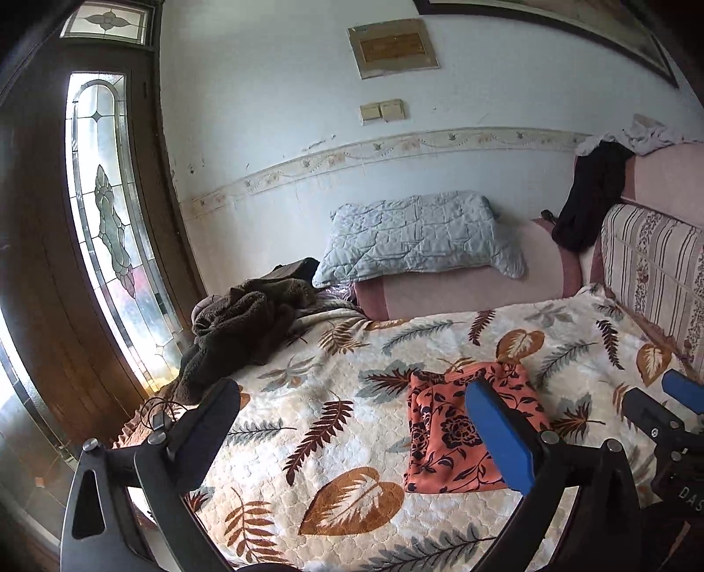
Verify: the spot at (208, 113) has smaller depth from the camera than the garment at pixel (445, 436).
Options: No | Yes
No
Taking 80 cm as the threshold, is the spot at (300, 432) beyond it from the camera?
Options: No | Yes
No
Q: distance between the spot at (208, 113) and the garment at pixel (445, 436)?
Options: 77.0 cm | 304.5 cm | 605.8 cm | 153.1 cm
153.1 cm
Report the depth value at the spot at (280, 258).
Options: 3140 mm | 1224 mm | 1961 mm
1224 mm
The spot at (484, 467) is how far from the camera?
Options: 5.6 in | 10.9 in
10.9 in
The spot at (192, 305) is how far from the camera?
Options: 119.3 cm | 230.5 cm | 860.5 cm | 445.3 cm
119.3 cm
